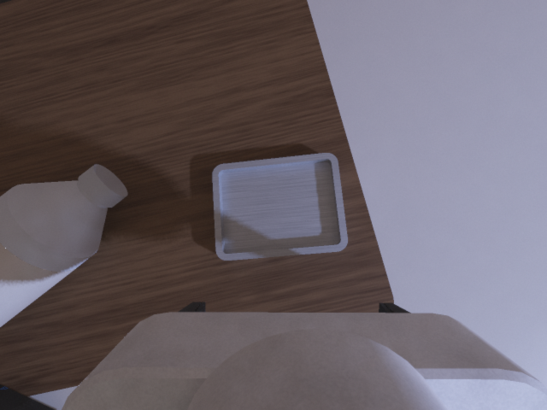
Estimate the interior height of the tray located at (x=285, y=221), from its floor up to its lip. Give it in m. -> 0.008 meters
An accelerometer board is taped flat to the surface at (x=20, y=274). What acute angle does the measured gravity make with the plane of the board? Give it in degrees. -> 37 degrees
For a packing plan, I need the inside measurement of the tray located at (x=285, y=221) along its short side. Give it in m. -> 0.065 meters
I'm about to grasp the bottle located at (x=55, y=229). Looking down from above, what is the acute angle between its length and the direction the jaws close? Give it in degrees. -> 38 degrees
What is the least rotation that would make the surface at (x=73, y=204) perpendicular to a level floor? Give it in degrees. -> 48 degrees
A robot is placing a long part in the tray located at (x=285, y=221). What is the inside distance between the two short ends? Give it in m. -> 0.088 meters
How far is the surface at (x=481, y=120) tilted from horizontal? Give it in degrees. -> 0 degrees
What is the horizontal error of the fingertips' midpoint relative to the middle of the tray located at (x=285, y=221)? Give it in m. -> 0.069 meters
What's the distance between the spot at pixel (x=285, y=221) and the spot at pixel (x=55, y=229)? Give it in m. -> 0.154 meters
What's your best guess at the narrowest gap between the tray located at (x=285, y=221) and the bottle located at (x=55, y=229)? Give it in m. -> 0.063 meters
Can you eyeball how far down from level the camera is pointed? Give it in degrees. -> 80 degrees
